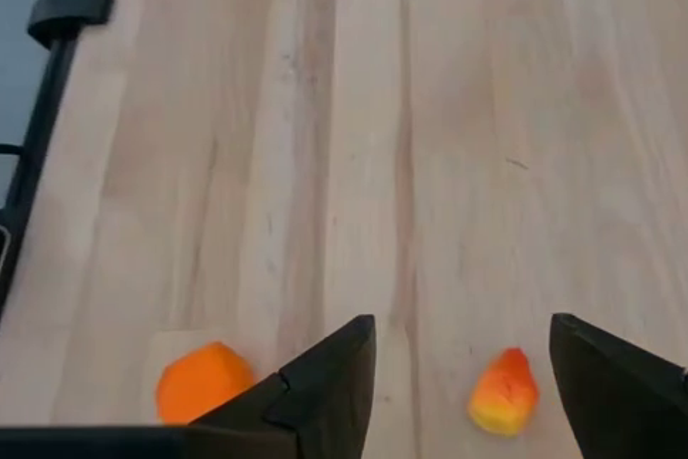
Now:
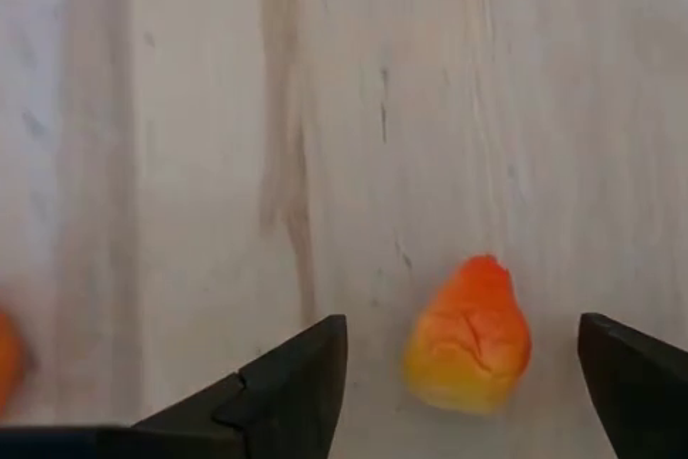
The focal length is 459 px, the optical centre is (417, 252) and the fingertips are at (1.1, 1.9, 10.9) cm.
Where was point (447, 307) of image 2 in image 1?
[494, 375]
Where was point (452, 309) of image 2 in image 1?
[497, 375]
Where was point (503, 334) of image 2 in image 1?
[523, 389]
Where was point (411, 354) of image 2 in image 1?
[475, 398]
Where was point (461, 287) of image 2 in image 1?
[501, 364]
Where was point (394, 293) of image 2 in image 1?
[463, 369]
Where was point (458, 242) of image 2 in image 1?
[499, 341]
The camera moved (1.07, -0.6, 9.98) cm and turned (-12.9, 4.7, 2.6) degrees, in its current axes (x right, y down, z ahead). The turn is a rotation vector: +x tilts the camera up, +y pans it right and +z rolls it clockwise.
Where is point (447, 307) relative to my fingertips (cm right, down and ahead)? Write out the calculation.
In image 1: (494, 375)
Lens distortion: small
Without the rotation = (494, 375) rotated by (12.9, -4.7, -2.6) degrees = (457, 266)
Disparity in y = 266 - 307 = -41 px
Pixels from centre = 266 - 252 = 14 px
Depth = (focal length × move down - pixels from centre × move ahead) / disparity = (459 × (-0.6) - 14 × 9.98) / (-41) = (-275.4 - 139.72) / (-41) = -415.12 / (-41) = 10.1 cm
Right of the camera = (x - centre x) × depth / focal length = (447 - 417) × 10.1 / 459 = 0.7 cm
Down from the camera = (y - centre y) × depth / focal length = (307 - 252) × 10.1 / 459 = 1.2 cm
From the fingertips = (right, down, depth) - fingertips = (0.7, 1.2, 10.1) - (1.1, 1.9, 10.9) = (-0.4, -0.7, -0.8) cm
Is that point where the fingertips would close? yes
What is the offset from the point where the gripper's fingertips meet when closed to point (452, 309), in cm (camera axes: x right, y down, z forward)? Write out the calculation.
In image 1: (497, 375)
Lens distortion: too large to triangulate
Estimated depth ≈ 9.6 cm
Right of the camera = (x - centre x) × depth / focal length = (452 - 417) × 9.6 / 459 = 0.7 cm
Down from the camera = (y - centre y) × depth / focal length = (309 - 252) × 9.6 / 459 = 1.2 cm
From the fingertips = (right, down, depth) - fingertips = (0.7, 1.2, 9.6) - (1.1, 1.9, 10.9) = (-0.4, -0.7, -1.3) cm
Is that point where the fingertips would close? maybe
